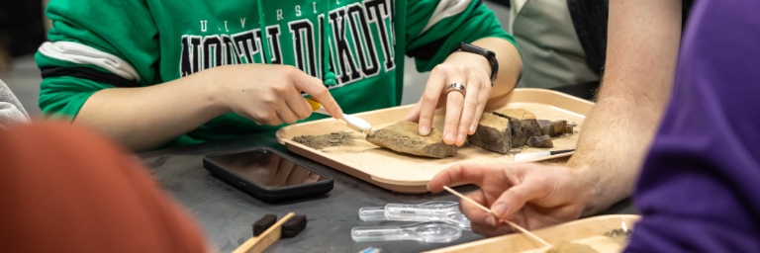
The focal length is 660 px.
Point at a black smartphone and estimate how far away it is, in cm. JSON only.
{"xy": [268, 174], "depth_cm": 70.5}
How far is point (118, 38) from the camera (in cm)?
84.8
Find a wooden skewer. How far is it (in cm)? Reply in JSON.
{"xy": [495, 215], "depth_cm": 58.1}
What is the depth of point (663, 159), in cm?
39.5
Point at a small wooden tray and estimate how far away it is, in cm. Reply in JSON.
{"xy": [425, 166], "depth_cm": 76.2}
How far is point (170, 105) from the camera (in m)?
0.827
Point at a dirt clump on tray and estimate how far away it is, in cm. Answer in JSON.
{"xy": [412, 140], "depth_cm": 78.4}
